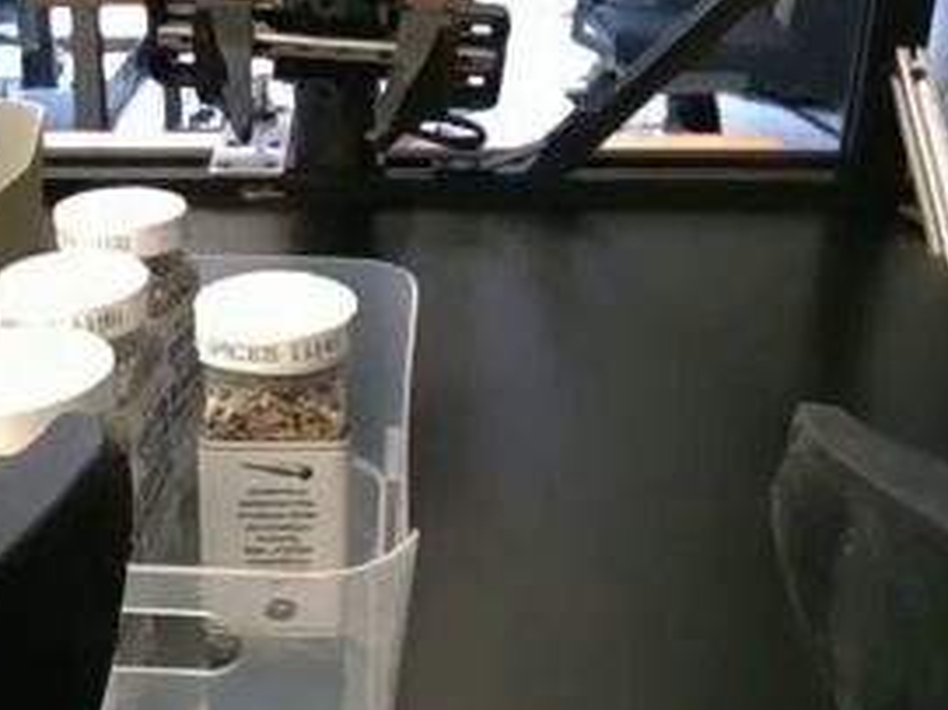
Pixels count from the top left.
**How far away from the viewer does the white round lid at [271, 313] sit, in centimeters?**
About 31cm.

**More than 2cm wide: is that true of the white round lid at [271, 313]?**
Yes.

